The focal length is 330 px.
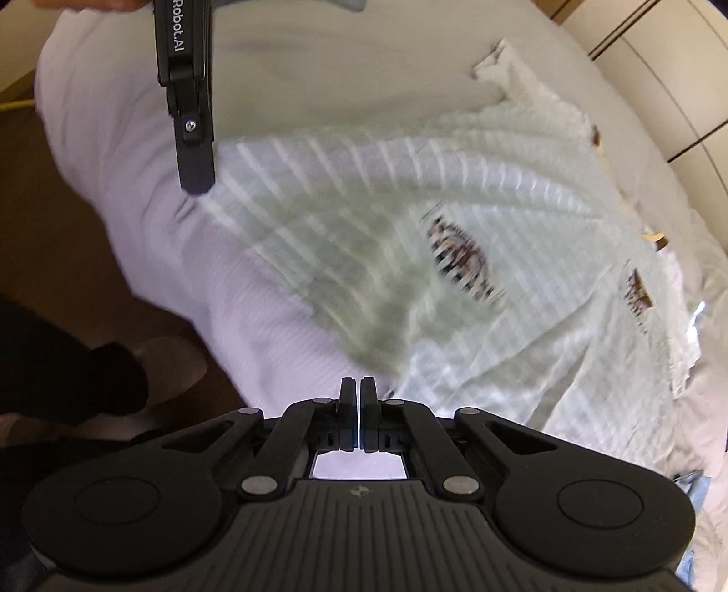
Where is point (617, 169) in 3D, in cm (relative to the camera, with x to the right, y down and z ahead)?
(46.5, -25.1, 44.2)

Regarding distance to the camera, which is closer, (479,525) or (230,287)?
(479,525)

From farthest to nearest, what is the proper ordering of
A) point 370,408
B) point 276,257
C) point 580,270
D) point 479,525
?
point 580,270
point 276,257
point 370,408
point 479,525

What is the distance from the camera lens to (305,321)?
0.192 m

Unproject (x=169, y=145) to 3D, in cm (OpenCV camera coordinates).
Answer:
(-13.9, -12.0, 20.0)

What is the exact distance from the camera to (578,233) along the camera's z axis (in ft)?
0.997

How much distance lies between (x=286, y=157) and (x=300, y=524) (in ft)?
0.684

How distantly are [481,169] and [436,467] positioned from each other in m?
0.260

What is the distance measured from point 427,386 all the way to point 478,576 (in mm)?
158

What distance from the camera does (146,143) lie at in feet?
0.670

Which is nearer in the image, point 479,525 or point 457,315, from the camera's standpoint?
point 479,525

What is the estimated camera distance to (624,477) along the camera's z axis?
0.154 ft

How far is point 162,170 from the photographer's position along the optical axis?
0.207m

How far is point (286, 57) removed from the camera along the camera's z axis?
9.44 inches

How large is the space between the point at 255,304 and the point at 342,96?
0.602ft

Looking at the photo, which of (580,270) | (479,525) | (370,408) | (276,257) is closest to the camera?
(479,525)

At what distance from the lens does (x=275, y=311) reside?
0.195 m

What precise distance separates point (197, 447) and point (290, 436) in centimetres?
2.3

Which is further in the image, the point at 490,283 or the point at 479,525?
the point at 490,283

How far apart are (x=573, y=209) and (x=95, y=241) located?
1086 millimetres

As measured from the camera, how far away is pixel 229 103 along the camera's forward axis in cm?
20.8

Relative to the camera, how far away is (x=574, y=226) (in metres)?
0.304

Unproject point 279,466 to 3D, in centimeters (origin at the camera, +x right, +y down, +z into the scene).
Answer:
(-1.6, 3.2, 6.2)
